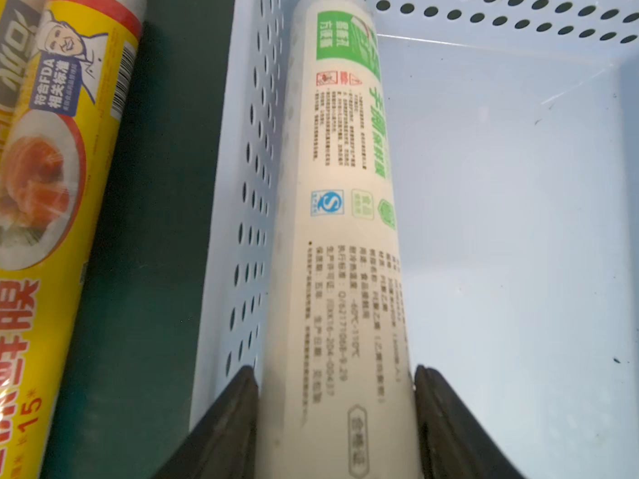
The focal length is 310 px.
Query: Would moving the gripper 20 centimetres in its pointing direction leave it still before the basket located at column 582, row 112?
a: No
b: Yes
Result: a
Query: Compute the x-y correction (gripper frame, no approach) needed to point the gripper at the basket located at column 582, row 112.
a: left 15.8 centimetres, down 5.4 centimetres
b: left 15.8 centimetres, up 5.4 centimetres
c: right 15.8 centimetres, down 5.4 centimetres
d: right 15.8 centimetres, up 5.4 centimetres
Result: d
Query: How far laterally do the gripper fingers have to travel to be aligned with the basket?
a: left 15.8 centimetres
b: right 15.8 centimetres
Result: b
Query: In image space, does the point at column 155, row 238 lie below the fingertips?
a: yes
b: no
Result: b
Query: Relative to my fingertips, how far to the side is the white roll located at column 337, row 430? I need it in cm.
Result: left 0.1 centimetres
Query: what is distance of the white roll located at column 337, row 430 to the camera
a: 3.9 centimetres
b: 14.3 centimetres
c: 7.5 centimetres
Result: c
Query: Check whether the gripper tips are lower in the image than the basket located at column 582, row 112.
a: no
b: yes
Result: b
